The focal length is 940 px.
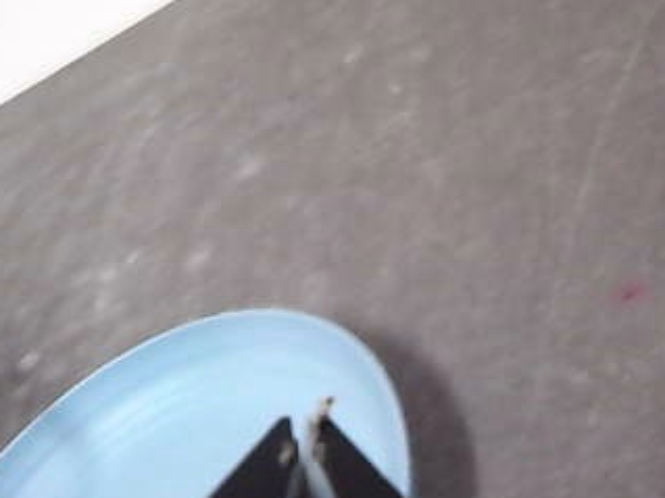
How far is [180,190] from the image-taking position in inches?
19.78

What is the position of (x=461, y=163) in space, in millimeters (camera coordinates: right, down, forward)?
(51, -34, 375)

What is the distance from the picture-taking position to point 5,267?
0.56m

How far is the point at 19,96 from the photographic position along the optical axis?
0.82m

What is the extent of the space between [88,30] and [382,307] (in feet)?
1.82

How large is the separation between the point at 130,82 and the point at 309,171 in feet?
0.95

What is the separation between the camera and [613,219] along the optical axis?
12.05 inches

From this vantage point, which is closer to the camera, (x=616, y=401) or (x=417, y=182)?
(x=616, y=401)

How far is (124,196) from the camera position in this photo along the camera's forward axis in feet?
1.77

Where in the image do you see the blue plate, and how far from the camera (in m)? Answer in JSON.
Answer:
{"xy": [113, 492], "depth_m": 0.342}

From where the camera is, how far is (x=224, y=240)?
0.44 metres

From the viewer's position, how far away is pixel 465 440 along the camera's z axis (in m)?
0.28

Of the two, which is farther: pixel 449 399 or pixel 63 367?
pixel 63 367

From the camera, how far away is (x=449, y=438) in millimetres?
279

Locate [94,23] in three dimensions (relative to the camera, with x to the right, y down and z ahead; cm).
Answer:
(-20.2, -19.2, 79.7)

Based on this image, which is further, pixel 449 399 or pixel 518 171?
pixel 518 171

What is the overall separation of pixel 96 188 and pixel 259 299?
0.734ft

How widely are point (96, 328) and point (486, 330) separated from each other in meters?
0.21
